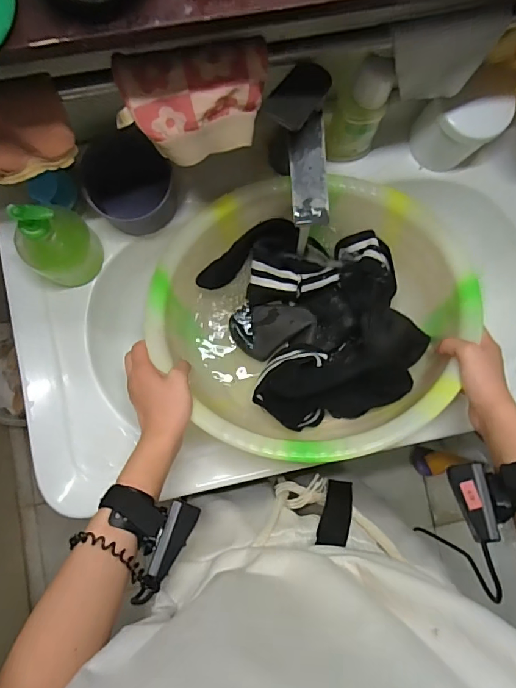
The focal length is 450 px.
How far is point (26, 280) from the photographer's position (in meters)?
0.590

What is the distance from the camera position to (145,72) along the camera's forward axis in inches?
14.49

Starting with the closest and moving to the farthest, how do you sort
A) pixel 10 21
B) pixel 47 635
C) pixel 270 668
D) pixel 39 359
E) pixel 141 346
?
pixel 270 668 → pixel 10 21 → pixel 47 635 → pixel 141 346 → pixel 39 359

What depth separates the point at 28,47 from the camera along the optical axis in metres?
0.297

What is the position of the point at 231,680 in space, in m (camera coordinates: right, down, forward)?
(-0.014, 0.178, 0.236)

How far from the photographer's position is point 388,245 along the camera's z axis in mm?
625

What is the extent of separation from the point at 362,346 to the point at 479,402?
0.152 m

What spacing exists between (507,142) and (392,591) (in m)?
0.612

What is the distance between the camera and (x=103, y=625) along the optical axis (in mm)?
350

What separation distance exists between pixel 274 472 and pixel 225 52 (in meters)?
0.471

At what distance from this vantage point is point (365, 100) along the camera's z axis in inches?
19.63

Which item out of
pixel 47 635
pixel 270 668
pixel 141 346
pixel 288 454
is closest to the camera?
pixel 270 668

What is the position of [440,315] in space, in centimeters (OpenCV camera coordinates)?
(22.9, -3.6, 56.2)

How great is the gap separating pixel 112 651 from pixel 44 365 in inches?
15.18

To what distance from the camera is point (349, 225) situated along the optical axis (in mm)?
643

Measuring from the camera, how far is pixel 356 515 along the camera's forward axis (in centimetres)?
50.9

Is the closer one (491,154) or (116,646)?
(116,646)

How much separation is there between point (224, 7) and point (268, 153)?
31.6 cm

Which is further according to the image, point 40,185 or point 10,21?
point 40,185

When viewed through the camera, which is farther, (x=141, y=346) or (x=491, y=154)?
(x=491, y=154)

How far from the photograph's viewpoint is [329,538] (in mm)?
435

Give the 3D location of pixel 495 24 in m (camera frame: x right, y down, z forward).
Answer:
(0.215, -0.289, 0.404)

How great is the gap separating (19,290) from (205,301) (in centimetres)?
24.3
